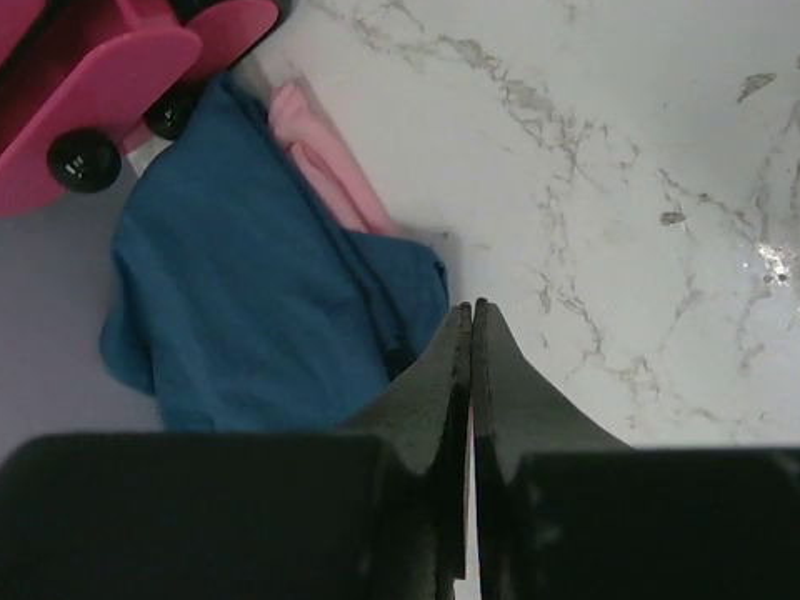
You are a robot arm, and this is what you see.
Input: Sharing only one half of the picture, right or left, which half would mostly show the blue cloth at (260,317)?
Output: Left
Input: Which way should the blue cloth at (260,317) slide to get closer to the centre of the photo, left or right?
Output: Right
